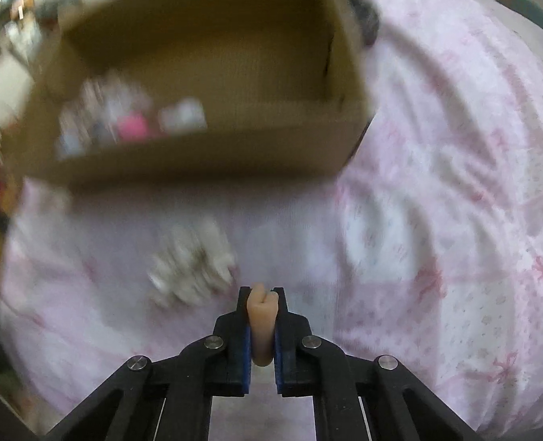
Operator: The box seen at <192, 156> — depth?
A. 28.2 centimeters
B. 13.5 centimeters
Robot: B. 13.5 centimeters
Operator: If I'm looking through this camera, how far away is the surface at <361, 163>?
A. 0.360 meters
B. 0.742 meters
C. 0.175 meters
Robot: C. 0.175 meters
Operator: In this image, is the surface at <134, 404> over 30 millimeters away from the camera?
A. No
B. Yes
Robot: B. Yes
